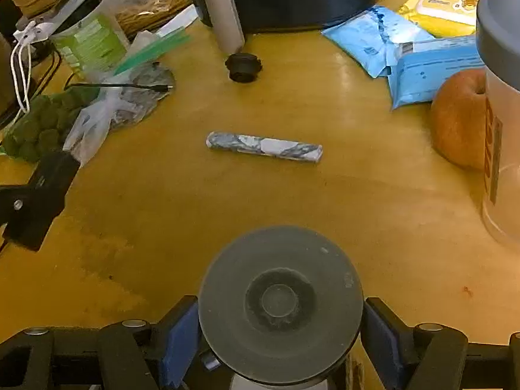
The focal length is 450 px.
<question>How much jaw opening does the grey round disc require?</question>
<answer>approx. 49 mm</answer>
